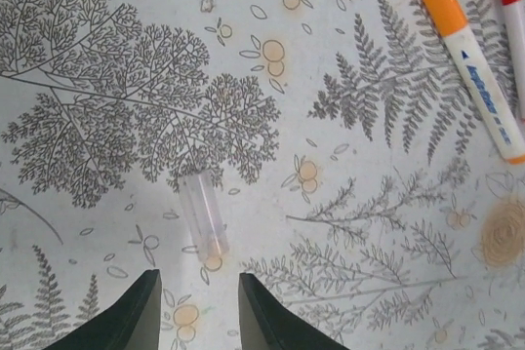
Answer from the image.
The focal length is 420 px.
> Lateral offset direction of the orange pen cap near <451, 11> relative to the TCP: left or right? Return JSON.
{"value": "right"}
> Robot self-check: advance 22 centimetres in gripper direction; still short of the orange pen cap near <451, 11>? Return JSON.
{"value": false}
